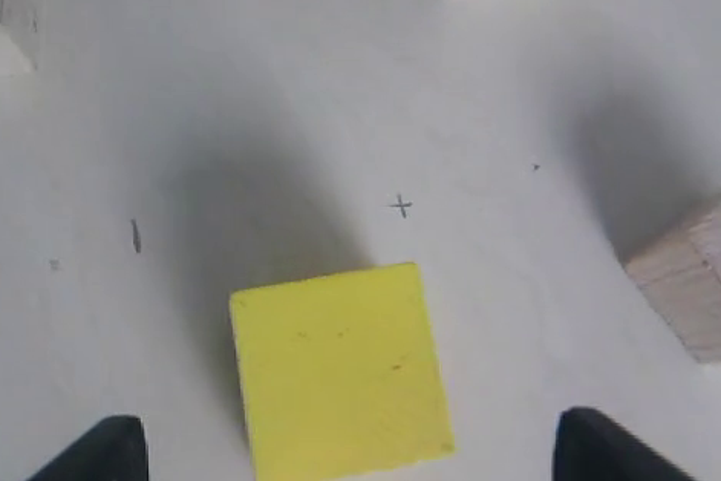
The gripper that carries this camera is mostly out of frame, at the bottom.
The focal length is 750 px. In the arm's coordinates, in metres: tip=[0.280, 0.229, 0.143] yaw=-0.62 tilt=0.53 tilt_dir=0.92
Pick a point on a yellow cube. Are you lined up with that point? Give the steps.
Yellow cube: pixel (339, 368)
Spot straight below the gripper: (333, 434)
Gap right in the picture ≈ 0.001 m
Gap up in the picture ≈ 0.019 m
Picture right, in the arm's axes = (cos(yaw), sin(yaw)) = (cos(-0.62), sin(-0.62)) = (0.814, -0.581)
Picture up, in the arm's axes = (-sin(yaw), cos(yaw)) = (0.581, 0.814)
Move = gap right · picture right + gap up · picture up = 0.001 · (0.814, -0.581) + 0.019 · (0.581, 0.814) = (0.012, 0.015) m
Goal = tip + move = (0.280, 0.229) + (0.012, 0.015) = (0.292, 0.244) m
Distance to move = √(0.012² + 0.015²) = 0.019 m
Lined up (within 0.02 m)? 0.019 < 0.02, so yes
